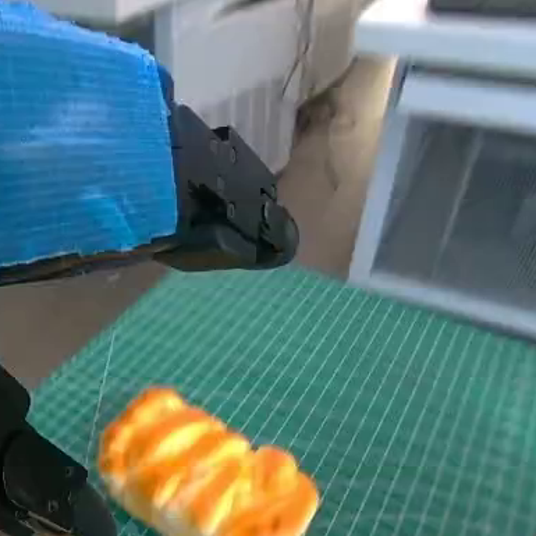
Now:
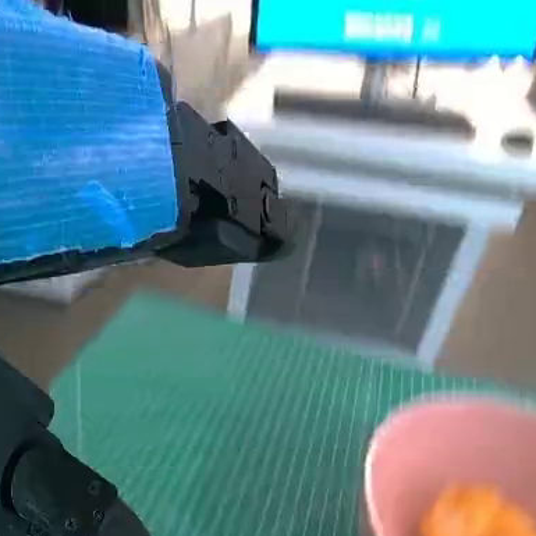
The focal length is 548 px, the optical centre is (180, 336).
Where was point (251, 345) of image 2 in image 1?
[349, 320]
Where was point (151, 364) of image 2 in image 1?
[208, 337]
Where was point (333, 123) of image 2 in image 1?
[508, 19]
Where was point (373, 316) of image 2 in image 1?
[535, 273]
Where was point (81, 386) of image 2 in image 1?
[112, 362]
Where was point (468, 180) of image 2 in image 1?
out of view
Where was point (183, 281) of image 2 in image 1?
[305, 223]
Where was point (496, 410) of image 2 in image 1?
out of view
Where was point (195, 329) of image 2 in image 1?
[277, 292]
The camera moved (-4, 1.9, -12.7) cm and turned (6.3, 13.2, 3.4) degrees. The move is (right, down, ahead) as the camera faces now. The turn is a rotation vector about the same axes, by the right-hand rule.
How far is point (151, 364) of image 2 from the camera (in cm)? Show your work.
Match in image 1: (208, 337)
Lens distortion: small
Without the rotation = (208, 337) rotated by (-6.3, -13.2, -3.4) degrees = (82, 400)
Parallax in x = 82 - 151 = -69 px
Pixels from centre = 82 - 180 = -98 px
Depth = (focal length × move right - pixels from centre × move ahead) / parallax = (548 × (-4) - (-98) × (-12.7)) / (-69) = (-2192 - 1244.6) / (-69) = -3436.6 / (-69) = 49.8 cm
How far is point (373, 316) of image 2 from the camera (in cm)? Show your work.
Match in image 1: (535, 273)
Lens distortion: small
Without the rotation = (535, 273) rotated by (-6.3, -13.2, -3.4) degrees = (373, 322)
Parallax in y = 322 - 316 = 6 px, too small to triangulate
Depth ≈ 157.3 cm
